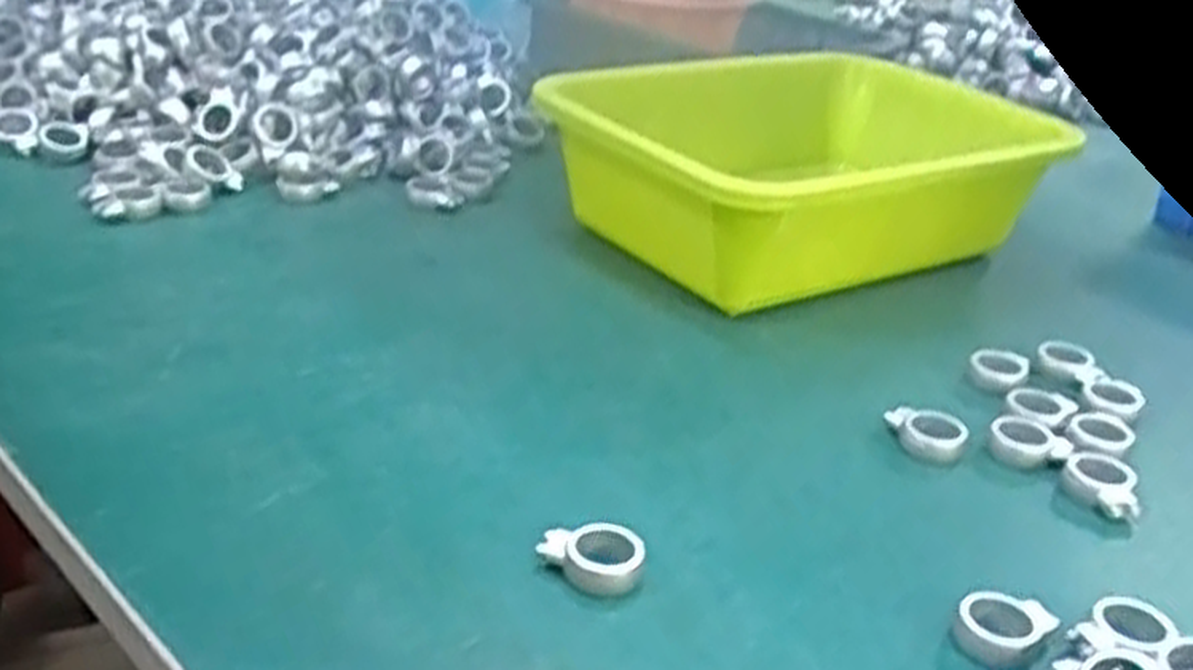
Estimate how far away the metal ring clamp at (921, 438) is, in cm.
47.7
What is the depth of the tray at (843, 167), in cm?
66.0
